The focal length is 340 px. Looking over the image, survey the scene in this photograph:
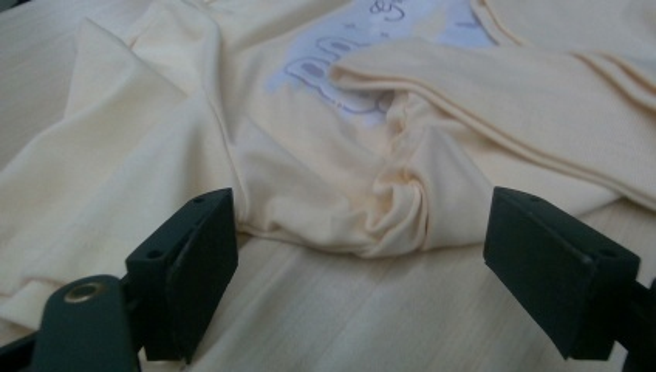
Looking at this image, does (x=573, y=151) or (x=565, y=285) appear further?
(x=573, y=151)

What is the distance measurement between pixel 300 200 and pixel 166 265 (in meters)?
0.07

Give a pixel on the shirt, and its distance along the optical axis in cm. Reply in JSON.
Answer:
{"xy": [325, 179], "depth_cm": 14.1}

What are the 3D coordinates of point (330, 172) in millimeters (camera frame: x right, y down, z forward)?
(2, -5, 143)

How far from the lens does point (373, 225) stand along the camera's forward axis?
114mm

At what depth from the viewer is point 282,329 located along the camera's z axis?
0.369 ft

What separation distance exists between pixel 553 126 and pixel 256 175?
12.2 centimetres

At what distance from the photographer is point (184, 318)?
0.216 feet

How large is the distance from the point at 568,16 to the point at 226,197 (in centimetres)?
24.0

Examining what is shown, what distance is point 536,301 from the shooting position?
0.236 ft

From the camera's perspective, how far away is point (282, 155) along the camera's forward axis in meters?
0.14

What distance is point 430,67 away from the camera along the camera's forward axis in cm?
16.0

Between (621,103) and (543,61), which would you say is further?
(543,61)

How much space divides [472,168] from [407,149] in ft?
0.09

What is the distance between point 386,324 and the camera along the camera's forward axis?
11.0cm

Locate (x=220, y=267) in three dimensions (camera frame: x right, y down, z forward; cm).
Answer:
(-2.6, 2.0, 8.2)

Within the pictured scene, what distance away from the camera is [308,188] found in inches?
5.20

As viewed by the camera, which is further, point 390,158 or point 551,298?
point 390,158
